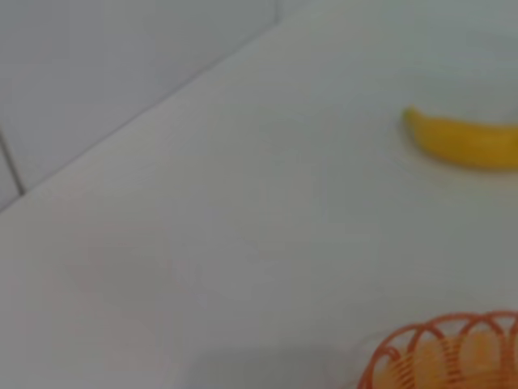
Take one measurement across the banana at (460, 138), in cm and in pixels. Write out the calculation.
Physical size ~ 3.9 cm
Edge pixels: (456, 165), (463, 121)
Size in pixels = sqrt((463 - 456)**2 + (165 - 121)**2) = 45 px
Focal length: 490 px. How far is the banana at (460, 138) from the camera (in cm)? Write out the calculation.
Distance = focal length * physical size / size in pixels = 490 * 3.9 / 45 = 42.5 cm
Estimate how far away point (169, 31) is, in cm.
49.1
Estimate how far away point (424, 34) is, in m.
0.632
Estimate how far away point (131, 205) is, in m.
0.412
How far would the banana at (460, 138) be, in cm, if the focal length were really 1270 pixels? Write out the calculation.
Distance = focal length * physical size / size in pixels = 1270 * 3.9 / 45 = 110.1 cm
